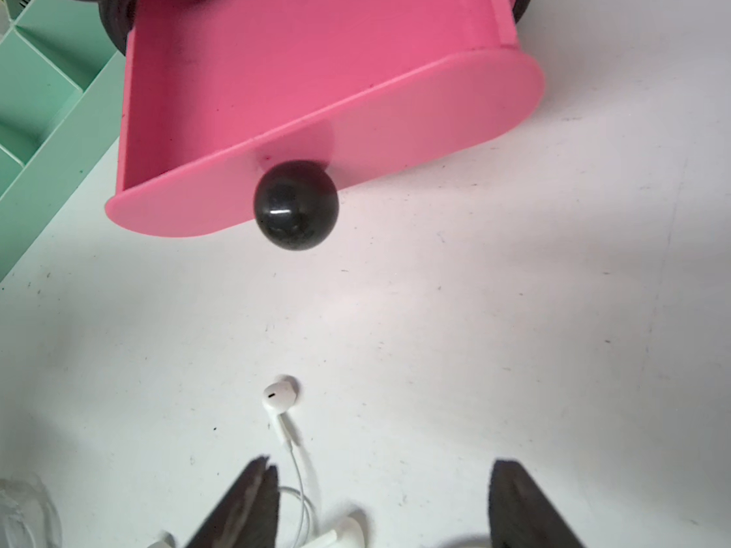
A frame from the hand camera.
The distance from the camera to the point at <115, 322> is 325 mm.
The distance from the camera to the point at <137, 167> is 194 mm.
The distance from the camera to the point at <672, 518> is 152 mm.
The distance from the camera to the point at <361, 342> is 225 mm.
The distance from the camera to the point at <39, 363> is 356 mm.
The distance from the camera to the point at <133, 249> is 339 mm.
